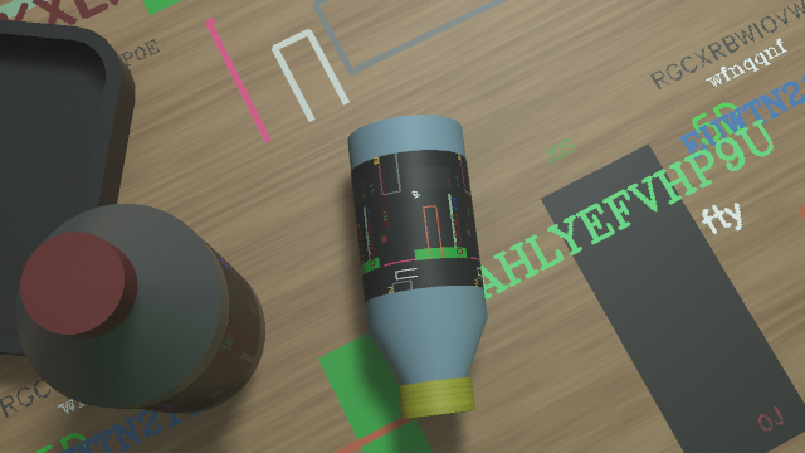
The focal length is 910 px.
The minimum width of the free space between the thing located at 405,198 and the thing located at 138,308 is 1.8 inches.
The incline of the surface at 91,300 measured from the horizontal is 0°.
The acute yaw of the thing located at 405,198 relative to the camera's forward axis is 5°.
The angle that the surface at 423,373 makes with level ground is 32°.
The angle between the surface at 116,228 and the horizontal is 53°.
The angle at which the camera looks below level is 77°.
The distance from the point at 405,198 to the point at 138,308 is 4.8 inches.
